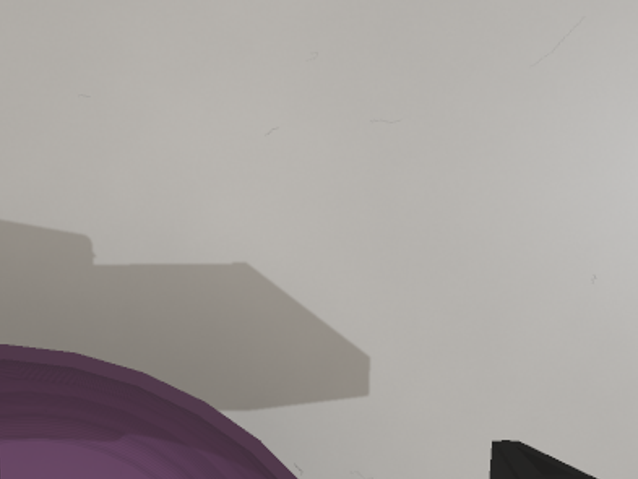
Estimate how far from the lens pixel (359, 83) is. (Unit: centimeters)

about 17.4 centimeters

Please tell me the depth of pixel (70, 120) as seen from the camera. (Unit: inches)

about 6.7 inches

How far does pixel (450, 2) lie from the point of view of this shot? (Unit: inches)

about 6.8 inches

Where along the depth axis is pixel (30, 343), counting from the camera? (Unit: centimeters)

about 18.1 centimeters

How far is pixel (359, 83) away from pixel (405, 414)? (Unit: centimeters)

about 7.8 centimeters

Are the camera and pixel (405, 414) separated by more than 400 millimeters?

no

